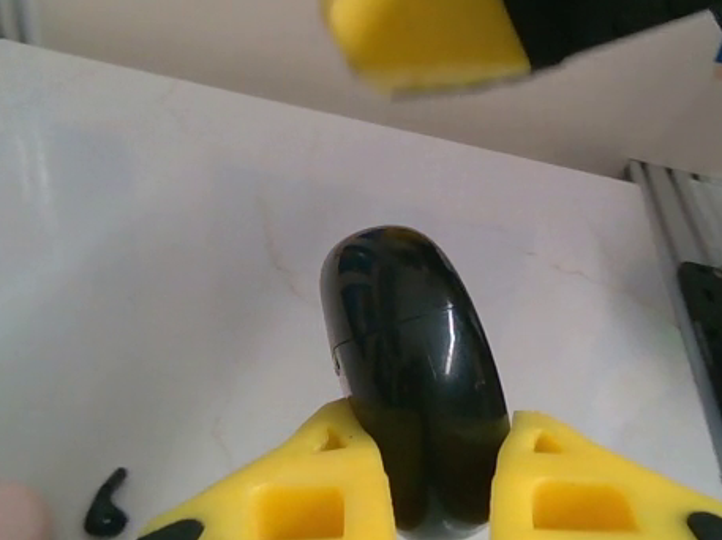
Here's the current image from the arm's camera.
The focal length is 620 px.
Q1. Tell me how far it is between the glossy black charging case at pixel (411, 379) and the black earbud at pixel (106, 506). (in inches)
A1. I'd say 10 inches.

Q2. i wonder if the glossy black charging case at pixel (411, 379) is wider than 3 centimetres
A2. No

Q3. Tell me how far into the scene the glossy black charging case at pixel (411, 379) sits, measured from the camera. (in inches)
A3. That's 3 inches.

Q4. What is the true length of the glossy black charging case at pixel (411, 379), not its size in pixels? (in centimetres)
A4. I'd say 5 centimetres.

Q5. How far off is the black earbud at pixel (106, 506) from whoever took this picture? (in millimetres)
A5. Around 256 millimetres.

